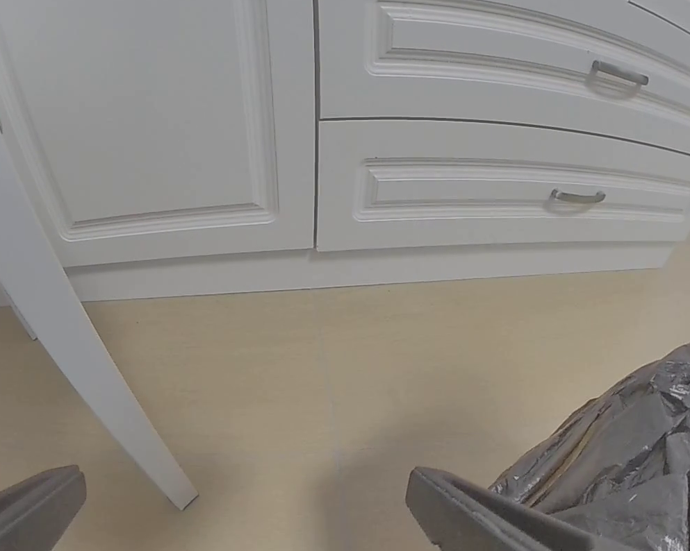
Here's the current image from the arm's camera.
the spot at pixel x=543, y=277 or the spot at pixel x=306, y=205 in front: the spot at pixel x=306, y=205
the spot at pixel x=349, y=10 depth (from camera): 315 mm
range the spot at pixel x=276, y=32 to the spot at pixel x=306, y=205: 204 mm
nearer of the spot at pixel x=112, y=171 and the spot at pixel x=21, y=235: the spot at pixel x=21, y=235
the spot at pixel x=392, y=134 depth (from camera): 413 mm
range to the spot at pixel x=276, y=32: 315 mm
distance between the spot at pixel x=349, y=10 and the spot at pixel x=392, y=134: 144 mm
